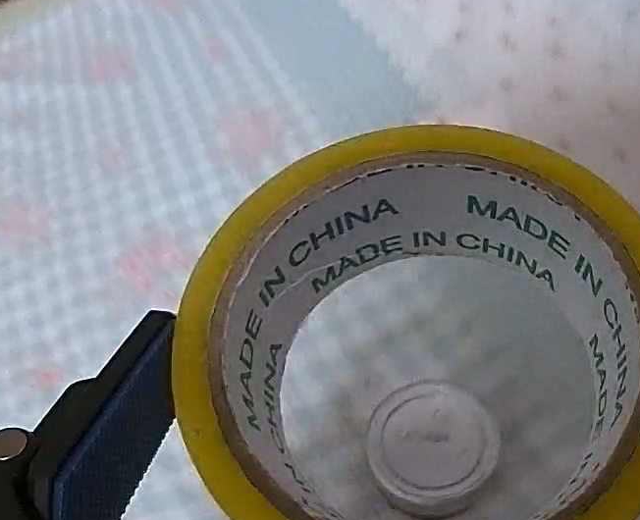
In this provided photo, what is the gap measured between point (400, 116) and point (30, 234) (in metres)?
0.25

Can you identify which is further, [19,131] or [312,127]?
[19,131]

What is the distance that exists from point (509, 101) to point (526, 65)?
0.04m

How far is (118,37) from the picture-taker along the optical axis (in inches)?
18.69

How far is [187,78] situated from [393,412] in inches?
11.60

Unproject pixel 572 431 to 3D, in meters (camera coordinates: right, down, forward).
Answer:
(0.106, 0.078, 0.241)

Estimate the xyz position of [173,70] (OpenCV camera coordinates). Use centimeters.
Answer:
(-11.4, -13.8, 43.0)

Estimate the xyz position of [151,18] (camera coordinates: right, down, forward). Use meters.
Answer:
(-0.154, -0.203, 0.483)

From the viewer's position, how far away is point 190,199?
35.2 centimetres

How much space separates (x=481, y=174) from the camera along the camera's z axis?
9.9 cm

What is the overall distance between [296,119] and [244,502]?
0.31 metres

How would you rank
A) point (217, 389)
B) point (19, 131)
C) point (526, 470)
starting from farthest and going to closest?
1. point (19, 131)
2. point (526, 470)
3. point (217, 389)

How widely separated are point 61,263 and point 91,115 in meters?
0.13

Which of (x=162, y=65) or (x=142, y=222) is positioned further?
(x=162, y=65)

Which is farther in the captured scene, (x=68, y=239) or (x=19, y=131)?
(x=19, y=131)

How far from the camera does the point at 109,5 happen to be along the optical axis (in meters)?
0.51

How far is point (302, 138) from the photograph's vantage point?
36.3 centimetres

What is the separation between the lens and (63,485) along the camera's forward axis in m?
0.07

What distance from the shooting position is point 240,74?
0.41 metres

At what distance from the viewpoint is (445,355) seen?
0.891 ft

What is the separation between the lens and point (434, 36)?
0.39 metres

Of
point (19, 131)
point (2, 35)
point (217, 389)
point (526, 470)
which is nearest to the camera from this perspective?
point (217, 389)

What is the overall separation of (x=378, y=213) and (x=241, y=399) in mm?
41
